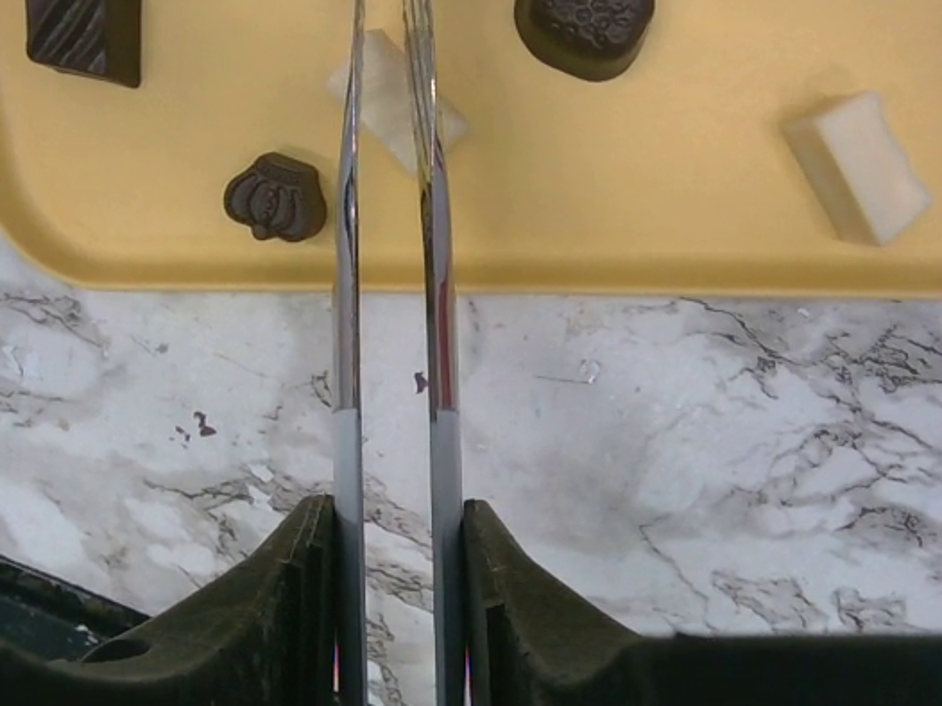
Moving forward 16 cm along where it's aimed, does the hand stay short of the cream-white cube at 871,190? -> no
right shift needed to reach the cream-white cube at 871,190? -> yes
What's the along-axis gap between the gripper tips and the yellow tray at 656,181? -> 9.4 cm
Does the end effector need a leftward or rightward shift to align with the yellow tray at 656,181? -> right
